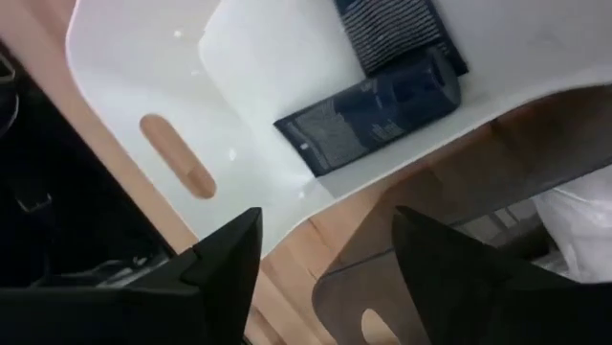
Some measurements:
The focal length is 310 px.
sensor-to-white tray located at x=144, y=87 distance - 17.3cm.
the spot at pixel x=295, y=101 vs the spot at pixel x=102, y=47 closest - The spot at pixel x=102, y=47.
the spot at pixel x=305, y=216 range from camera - 15.5cm.
